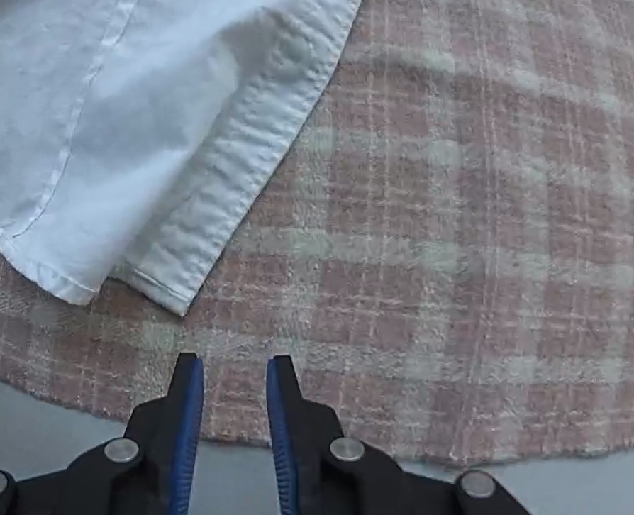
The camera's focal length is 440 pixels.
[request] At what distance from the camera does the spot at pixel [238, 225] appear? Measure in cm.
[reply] Close to 17.6 centimetres.
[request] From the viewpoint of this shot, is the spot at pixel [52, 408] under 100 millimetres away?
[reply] no
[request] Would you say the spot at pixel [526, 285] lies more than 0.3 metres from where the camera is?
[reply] no
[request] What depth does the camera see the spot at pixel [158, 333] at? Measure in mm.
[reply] I'd estimate 170 millimetres.
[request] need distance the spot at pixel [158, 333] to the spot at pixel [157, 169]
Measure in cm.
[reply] About 6.7 centimetres, straight-line.
